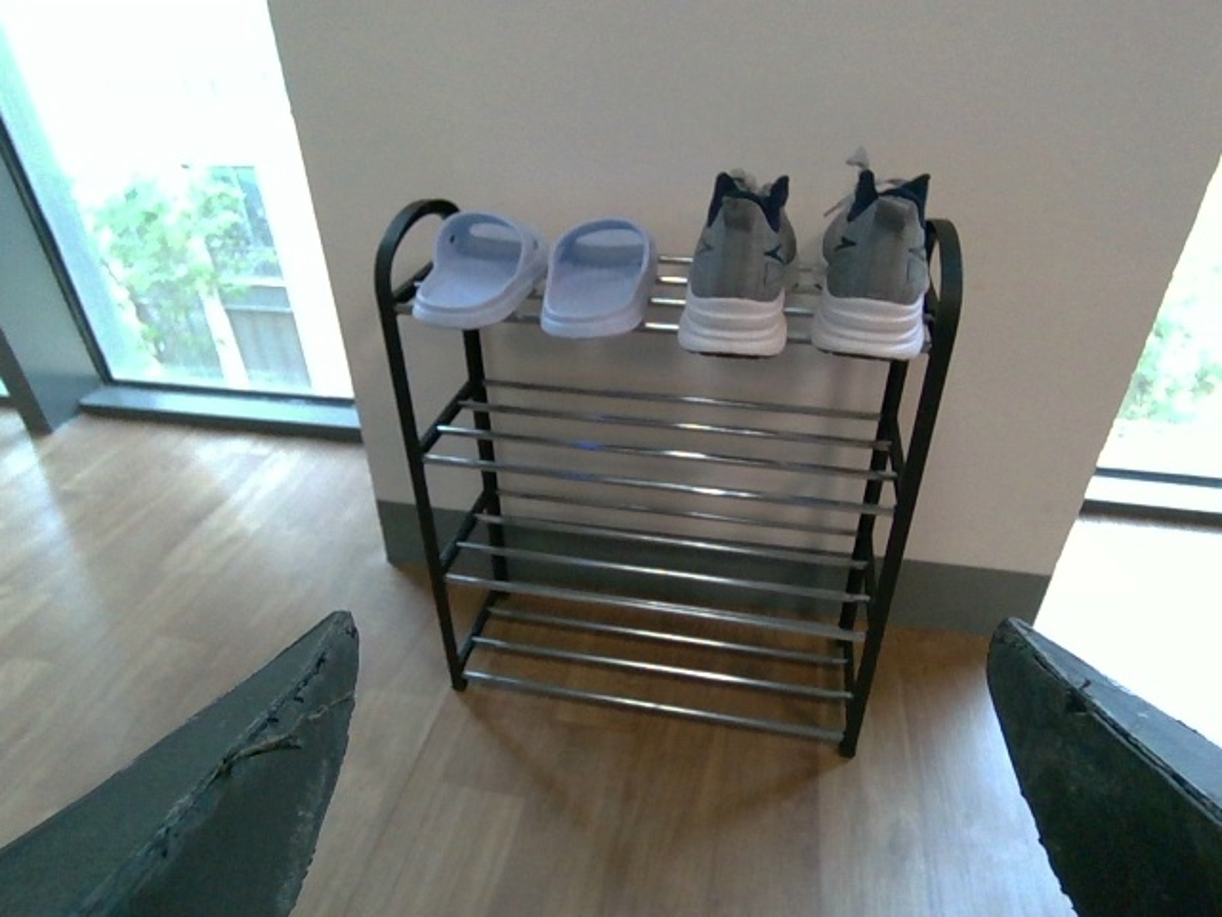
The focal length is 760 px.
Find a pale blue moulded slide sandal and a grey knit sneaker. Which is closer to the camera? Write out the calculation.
Pale blue moulded slide sandal: at (489, 258), depth ≈ 71.1 cm
Grey knit sneaker: at (745, 266), depth ≈ 57.4 cm
Depths: 57.4 < 71.1
Answer: grey knit sneaker
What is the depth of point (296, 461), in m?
1.471
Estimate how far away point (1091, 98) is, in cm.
60.6
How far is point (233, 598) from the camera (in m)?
1.194
